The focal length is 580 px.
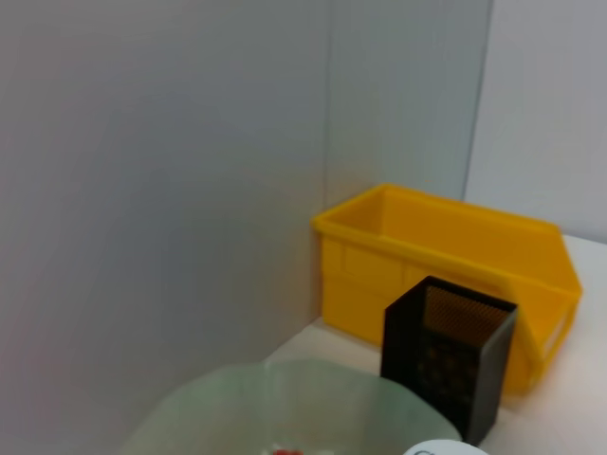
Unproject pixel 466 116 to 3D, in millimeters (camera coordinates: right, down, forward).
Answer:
(242, -163, 831)

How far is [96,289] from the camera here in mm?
362

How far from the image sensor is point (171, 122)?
378 mm

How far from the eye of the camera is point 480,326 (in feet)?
1.467

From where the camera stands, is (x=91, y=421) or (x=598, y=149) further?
(x=598, y=149)

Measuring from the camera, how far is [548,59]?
79.0 centimetres

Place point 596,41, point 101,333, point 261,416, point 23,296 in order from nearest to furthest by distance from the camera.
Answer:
point 23,296 < point 101,333 < point 261,416 < point 596,41

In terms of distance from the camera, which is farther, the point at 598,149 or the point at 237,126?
the point at 598,149

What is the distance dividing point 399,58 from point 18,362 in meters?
0.472

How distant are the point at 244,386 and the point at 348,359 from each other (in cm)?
14.4

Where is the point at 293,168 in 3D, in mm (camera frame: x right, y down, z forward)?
(-3, -54, 505)

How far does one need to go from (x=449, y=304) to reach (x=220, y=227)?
0.190 metres

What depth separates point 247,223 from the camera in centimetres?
47.0

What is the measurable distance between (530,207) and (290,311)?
483 mm

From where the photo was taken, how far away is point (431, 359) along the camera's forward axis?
1.316ft

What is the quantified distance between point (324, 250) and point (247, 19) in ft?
0.753

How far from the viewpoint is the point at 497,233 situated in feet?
1.884

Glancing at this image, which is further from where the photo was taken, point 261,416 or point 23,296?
point 261,416

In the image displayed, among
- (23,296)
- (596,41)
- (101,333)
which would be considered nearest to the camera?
(23,296)

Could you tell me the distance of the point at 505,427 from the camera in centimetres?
46.5

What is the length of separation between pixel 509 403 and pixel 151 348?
0.988ft

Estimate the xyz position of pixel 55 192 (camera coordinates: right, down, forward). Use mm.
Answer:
(-134, -21, 323)

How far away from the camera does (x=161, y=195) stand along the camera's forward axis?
0.387 m
